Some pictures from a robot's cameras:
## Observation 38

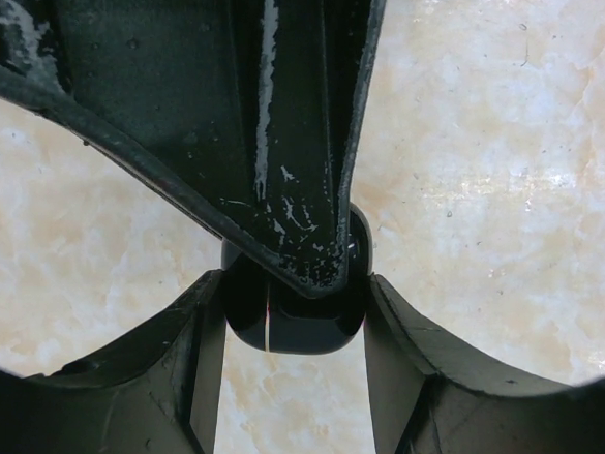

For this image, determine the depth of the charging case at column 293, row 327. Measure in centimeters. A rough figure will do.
13 centimetres
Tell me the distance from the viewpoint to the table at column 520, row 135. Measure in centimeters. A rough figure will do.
24 centimetres
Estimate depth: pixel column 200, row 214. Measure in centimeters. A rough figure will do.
9 centimetres
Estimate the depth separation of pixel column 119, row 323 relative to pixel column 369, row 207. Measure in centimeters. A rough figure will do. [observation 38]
4 centimetres
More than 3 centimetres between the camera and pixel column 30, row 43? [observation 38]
yes
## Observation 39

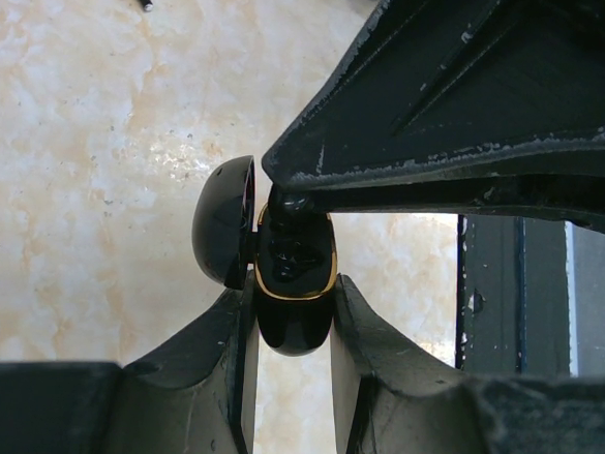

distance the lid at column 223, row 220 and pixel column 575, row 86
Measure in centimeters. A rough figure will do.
8 centimetres
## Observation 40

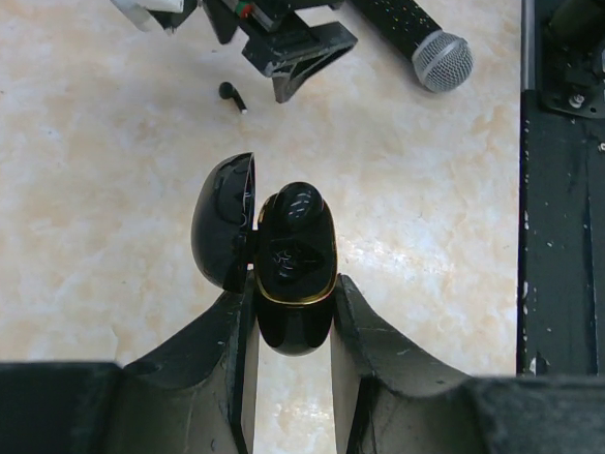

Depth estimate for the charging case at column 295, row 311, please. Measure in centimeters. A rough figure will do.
11 centimetres
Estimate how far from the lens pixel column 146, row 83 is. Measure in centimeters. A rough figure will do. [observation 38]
8 centimetres
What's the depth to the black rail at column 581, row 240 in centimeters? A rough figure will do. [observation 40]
41 centimetres
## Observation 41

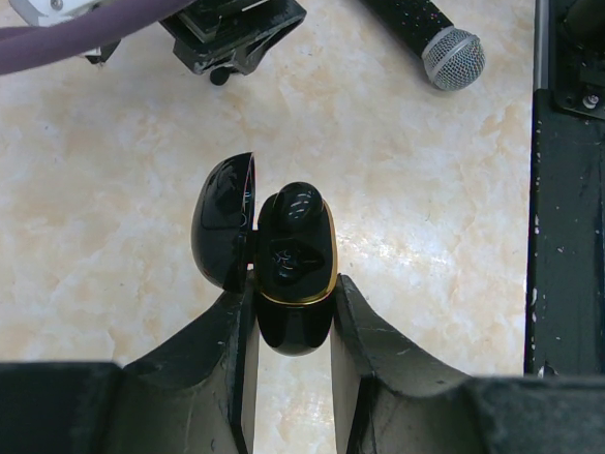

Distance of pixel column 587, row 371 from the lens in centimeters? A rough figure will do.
36 centimetres
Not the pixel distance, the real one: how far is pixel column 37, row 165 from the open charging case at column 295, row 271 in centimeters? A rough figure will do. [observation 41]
30 centimetres
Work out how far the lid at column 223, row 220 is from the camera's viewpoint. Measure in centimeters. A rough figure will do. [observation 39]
11 centimetres
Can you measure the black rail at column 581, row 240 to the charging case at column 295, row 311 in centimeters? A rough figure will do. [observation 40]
39 centimetres
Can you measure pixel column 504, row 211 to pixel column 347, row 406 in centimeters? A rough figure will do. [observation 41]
35 centimetres
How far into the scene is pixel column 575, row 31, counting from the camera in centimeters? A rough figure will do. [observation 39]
9 centimetres
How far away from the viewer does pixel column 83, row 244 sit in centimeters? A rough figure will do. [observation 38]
30 centimetres
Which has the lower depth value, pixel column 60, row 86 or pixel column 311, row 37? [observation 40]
pixel column 311, row 37
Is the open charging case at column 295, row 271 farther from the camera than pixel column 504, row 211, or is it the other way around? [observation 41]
pixel column 504, row 211
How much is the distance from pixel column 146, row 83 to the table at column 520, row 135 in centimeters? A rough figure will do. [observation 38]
22 centimetres
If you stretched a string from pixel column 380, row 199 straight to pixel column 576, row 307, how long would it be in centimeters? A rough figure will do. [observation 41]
19 centimetres
